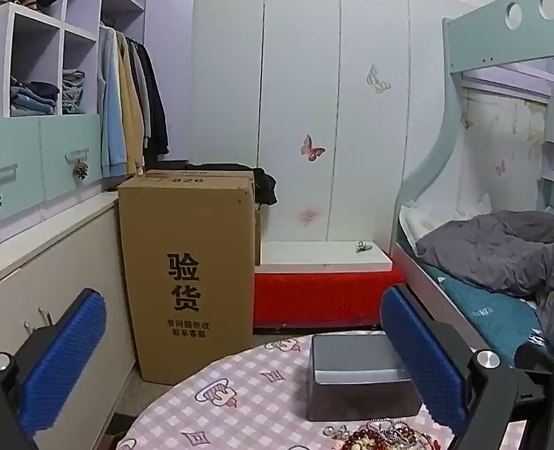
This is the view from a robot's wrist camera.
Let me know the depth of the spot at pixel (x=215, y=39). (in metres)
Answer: 1.50 meters
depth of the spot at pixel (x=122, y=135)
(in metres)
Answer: 1.11 meters
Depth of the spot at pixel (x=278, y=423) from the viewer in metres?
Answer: 0.35 meters
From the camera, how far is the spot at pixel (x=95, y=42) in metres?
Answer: 0.96 meters
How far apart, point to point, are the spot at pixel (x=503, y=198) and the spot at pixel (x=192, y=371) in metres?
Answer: 1.97 meters
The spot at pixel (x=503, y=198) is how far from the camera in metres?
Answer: 1.81 meters
